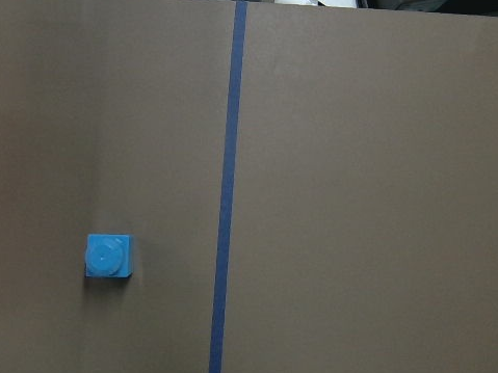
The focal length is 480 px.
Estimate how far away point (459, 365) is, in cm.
38.8
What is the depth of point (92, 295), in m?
0.392
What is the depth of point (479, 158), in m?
0.411
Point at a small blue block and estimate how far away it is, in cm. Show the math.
Location: (107, 250)
Opposite edges: (108, 276), (109, 234)
Size in the image = √((109 − 108)² + (276 − 234)²) = 42 px
Real size ≈ 3.1 cm
Depth = focal length × real size / size in the image = 480 × 3.1 / 42 = 35.4 cm
